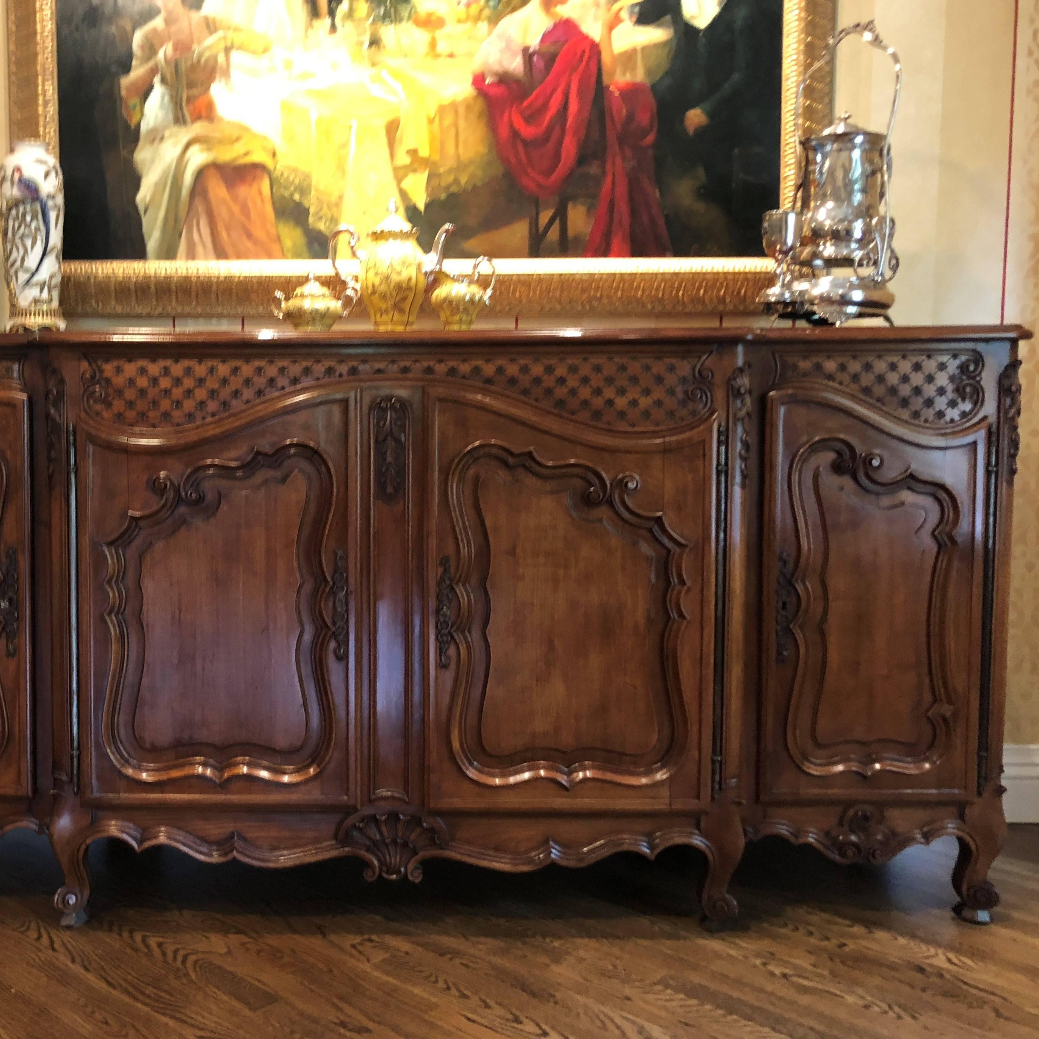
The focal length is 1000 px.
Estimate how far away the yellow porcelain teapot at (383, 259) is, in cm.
206.1
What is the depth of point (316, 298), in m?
2.076
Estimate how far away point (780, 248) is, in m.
2.113
